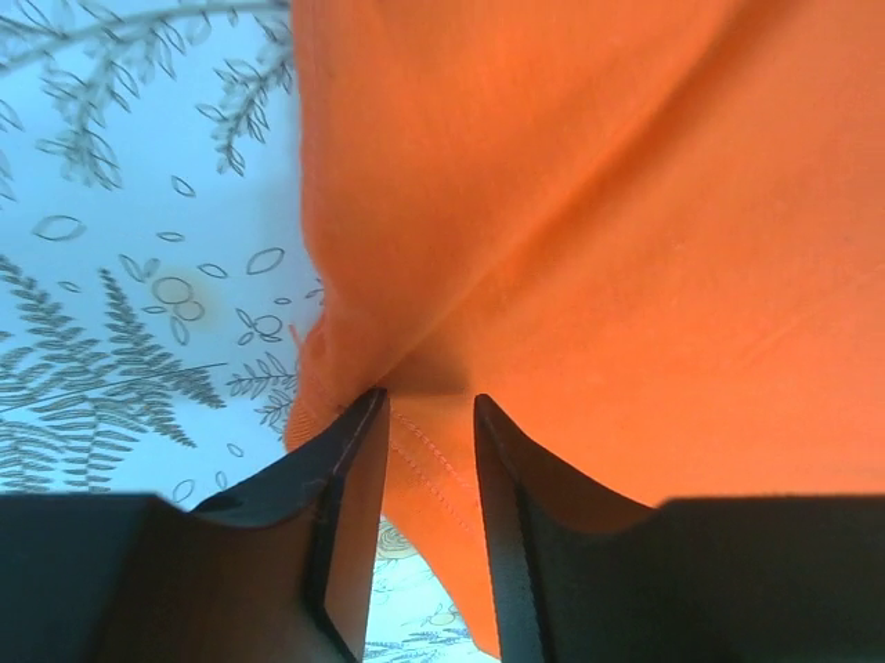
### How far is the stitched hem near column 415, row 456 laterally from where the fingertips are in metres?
0.004 m to the left.

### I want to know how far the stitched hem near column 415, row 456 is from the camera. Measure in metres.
0.174 m.

